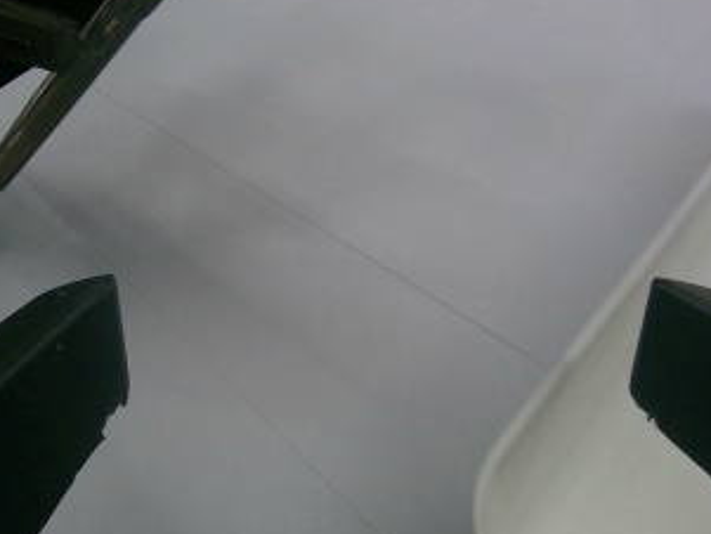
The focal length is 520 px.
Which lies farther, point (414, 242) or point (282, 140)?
point (282, 140)

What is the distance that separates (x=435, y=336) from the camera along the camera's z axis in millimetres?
231

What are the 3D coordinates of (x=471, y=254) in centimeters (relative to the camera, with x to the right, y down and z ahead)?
(5.6, -0.6, 25.3)

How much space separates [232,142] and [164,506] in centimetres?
22.9

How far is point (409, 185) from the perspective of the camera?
287 mm

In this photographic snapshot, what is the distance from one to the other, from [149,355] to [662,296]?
0.236 metres

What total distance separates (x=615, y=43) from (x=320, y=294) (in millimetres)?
239

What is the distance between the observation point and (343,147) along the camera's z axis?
1.043 ft

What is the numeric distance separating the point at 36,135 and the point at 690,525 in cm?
32.8

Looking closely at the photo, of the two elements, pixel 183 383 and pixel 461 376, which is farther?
pixel 183 383

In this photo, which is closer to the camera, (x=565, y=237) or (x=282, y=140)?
(x=565, y=237)

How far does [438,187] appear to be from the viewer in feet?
0.926

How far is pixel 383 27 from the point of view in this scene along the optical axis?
387mm

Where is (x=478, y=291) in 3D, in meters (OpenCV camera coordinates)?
(0.056, 0.011, 0.240)

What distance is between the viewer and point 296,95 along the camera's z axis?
36.1 centimetres

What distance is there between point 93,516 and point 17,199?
25.6 centimetres

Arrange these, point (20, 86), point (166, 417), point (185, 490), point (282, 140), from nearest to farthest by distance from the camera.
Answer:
point (185, 490), point (166, 417), point (282, 140), point (20, 86)

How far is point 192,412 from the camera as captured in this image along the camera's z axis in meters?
0.234

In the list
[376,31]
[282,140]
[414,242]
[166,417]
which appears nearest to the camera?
[166,417]

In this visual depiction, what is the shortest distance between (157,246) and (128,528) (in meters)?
0.156

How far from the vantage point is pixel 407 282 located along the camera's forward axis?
25.1cm

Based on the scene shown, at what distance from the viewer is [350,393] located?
0.224 metres

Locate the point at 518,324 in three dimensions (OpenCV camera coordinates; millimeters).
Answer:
(70, 25, 226)
